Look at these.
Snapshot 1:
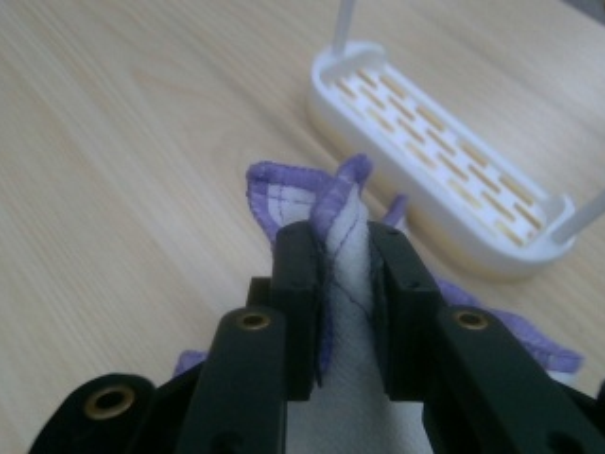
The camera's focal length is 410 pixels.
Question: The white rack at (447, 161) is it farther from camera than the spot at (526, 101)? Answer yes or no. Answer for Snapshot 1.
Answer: No.

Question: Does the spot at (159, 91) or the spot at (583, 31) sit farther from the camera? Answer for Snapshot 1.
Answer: The spot at (583, 31).

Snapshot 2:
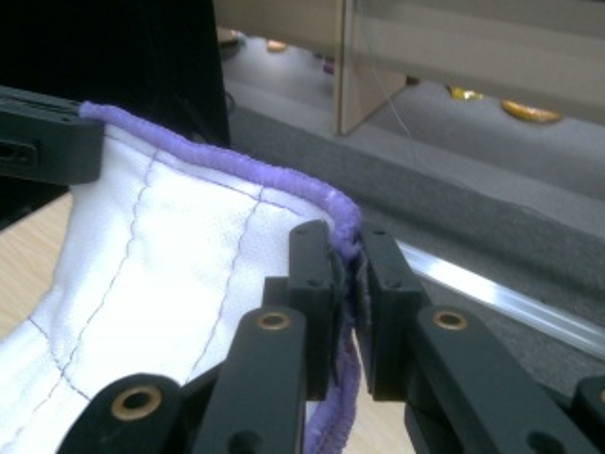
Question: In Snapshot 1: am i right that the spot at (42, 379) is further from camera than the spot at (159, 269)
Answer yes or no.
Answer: No.

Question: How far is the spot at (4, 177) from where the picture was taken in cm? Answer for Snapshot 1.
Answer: Approximately 19.7 cm.

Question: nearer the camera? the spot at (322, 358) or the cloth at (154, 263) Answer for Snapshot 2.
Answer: The spot at (322, 358).

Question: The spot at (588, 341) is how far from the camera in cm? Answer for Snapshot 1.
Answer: Approximately 19.7 cm.

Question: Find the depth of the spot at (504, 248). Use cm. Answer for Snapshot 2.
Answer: Approximately 127.1 cm.

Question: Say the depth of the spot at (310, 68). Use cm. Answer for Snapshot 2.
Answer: Approximately 221.9 cm.

